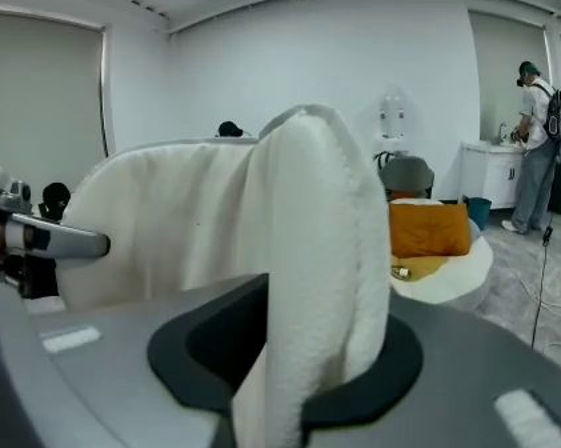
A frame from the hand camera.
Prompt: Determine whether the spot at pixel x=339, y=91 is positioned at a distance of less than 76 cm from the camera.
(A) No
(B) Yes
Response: A

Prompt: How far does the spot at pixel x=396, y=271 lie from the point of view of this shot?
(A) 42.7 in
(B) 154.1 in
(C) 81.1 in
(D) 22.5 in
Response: A

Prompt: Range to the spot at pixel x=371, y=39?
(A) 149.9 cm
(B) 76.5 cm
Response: A

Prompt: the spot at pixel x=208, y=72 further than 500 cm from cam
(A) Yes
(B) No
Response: B

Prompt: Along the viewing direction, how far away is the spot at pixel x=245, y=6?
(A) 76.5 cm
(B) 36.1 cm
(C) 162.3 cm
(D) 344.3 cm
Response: C

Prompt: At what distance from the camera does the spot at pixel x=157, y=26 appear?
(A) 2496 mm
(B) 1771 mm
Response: B

